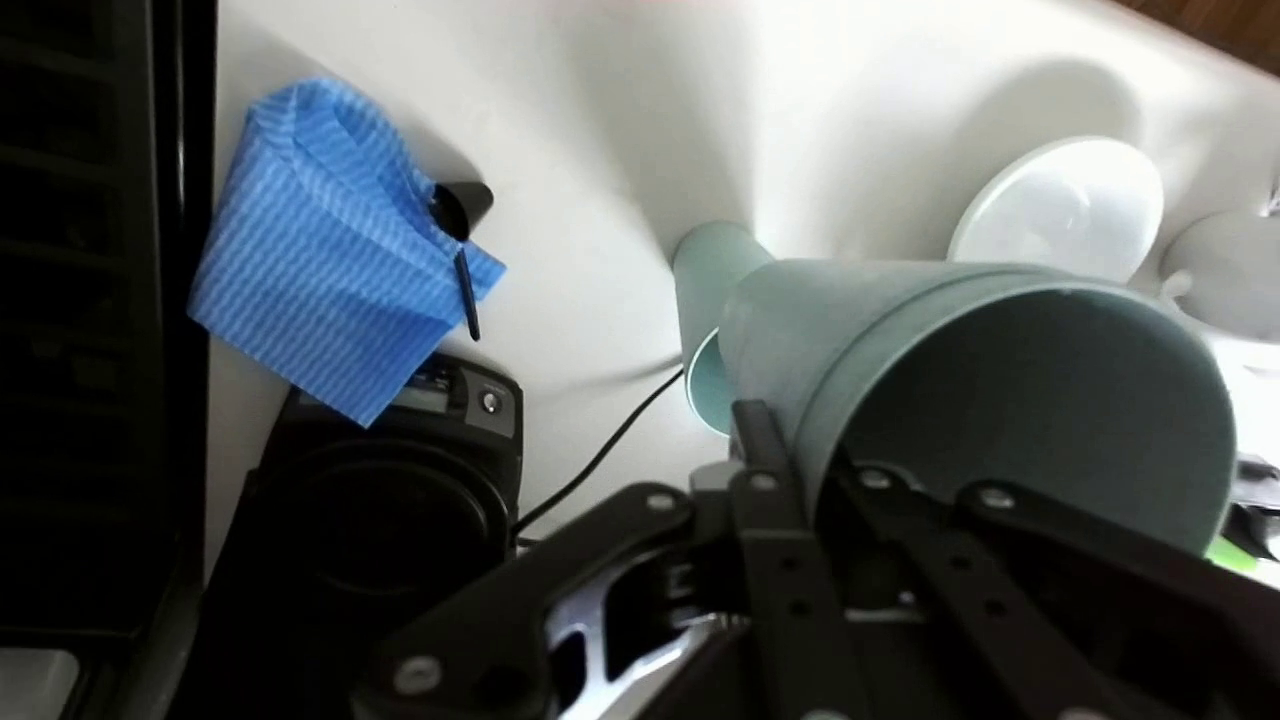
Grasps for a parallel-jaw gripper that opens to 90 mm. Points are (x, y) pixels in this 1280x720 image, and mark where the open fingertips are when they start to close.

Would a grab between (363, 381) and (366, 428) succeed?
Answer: Yes

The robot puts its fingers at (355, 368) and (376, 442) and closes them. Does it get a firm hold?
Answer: Yes

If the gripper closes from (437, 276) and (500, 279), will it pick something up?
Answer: No

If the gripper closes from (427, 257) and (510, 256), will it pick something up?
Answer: No

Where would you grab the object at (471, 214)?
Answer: [[432, 214], [499, 215]]

